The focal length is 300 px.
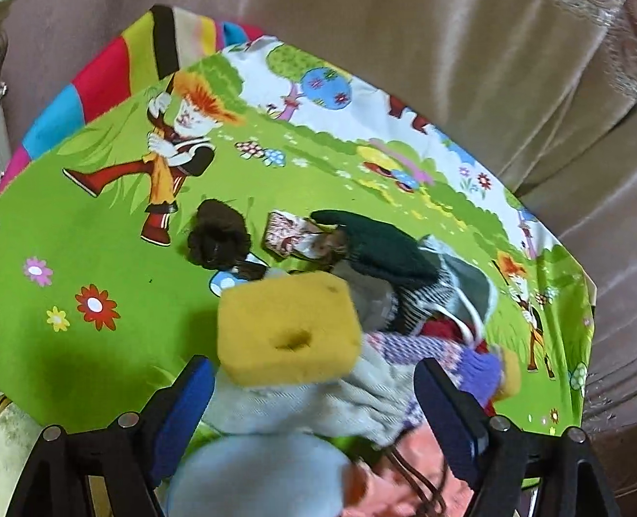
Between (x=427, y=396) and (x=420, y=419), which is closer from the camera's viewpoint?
(x=427, y=396)

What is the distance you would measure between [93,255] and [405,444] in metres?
0.254

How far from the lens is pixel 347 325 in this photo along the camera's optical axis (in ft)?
0.459

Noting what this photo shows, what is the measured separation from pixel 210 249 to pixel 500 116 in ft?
1.923

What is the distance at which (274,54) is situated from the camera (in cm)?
46.7

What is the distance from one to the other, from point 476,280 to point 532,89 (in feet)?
1.462

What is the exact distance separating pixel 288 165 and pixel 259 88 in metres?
0.213

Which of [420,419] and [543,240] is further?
[543,240]

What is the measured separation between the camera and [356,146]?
1.549ft

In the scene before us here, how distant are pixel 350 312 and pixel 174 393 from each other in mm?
92

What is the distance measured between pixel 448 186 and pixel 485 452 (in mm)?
582

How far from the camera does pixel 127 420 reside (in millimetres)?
63

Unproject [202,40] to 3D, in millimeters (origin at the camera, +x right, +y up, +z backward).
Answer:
(-161, 314, -321)

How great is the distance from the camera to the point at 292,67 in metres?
0.482

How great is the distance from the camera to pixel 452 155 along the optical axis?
1.892 feet

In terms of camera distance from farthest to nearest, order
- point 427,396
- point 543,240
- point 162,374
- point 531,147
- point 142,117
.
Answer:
1. point 543,240
2. point 531,147
3. point 142,117
4. point 162,374
5. point 427,396

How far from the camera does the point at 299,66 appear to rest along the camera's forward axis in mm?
483

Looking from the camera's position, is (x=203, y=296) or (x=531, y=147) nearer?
(x=203, y=296)

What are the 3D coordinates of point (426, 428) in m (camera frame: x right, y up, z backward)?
(0.075, -0.115, -0.173)

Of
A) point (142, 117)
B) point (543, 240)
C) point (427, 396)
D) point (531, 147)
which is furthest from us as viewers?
point (543, 240)

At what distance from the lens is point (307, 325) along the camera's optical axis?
0.136 m

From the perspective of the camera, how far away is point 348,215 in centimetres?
25.6

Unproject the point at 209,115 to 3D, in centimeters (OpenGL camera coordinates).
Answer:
(-14.2, 19.1, -34.9)
